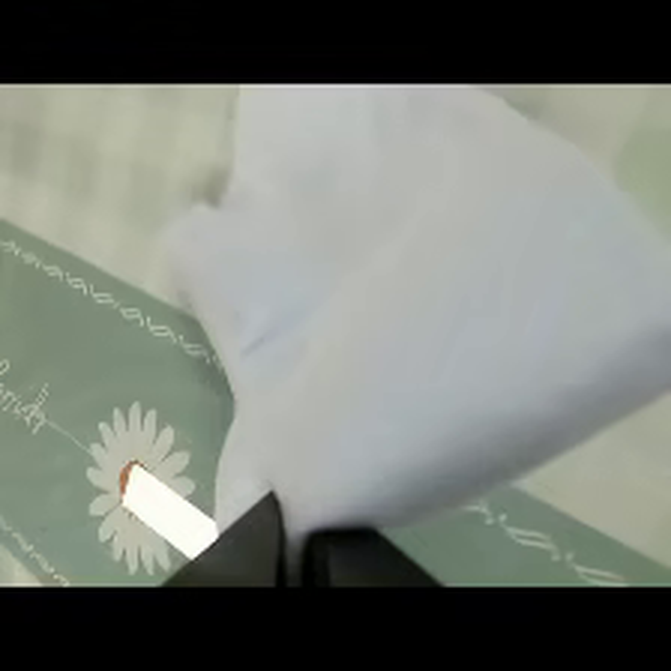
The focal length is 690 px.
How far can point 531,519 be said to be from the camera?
330mm

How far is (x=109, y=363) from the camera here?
54.2 centimetres

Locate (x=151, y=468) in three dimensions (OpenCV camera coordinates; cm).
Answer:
(-10.5, 7.2, 51.7)

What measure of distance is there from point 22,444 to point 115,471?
0.438 feet

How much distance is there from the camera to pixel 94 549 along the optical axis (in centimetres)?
55.8

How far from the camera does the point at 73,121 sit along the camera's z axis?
55.3 cm

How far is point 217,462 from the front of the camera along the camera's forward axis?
47.1 cm

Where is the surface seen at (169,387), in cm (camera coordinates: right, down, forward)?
(-8.9, 1.1, 49.9)

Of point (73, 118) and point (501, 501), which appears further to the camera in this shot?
point (73, 118)

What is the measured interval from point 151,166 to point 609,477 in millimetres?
367

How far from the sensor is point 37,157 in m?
0.591

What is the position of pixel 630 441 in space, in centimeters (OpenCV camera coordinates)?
(14.7, 3.0, 29.8)

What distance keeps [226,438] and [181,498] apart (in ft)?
0.220

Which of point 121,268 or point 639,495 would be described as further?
point 121,268

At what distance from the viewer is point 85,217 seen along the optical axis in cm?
55.2

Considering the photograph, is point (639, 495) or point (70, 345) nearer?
point (639, 495)

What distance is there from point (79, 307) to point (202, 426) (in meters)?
0.167

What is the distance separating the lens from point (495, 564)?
0.343 meters

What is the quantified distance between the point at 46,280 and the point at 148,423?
0.174m

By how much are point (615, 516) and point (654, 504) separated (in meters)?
0.017

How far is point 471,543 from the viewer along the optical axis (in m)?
0.350
